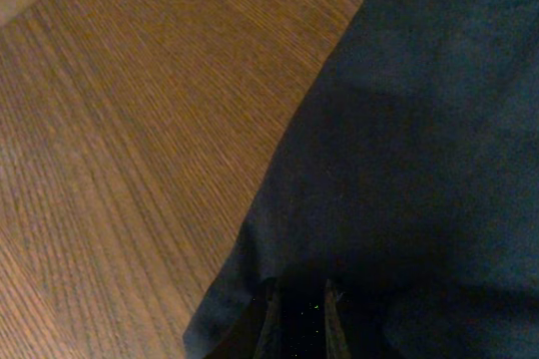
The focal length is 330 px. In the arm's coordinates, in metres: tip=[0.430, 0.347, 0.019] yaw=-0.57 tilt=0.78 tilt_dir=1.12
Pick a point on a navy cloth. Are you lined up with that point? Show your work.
Navy cloth: at (441, 197)
Going straight down, the gripper lands at: (308, 293)
Gap right in the picture ~ 0.049 m
Gap up in the picture ~ 0.034 m
Picture right, in the arm's axes = (cos(yaw), sin(yaw)) = (cos(-0.57), sin(-0.57)) = (0.842, -0.540)
Picture up, in the arm's axes = (-sin(yaw), cos(yaw)) = (0.540, 0.842)
Move = gap right * picture right + gap up * picture up = 0.049 * (0.842, -0.540) + 0.034 * (0.540, 0.842) = (0.060, 0.002) m
Target = tip + move = (0.430, 0.347) + (0.060, 0.002) = (0.490, 0.349) m
Distance to move = sqrt(0.060**2 + 0.002**2) = 0.060 m
Lined up (within 0.02 m)? 0.060 >= 0.02, so no
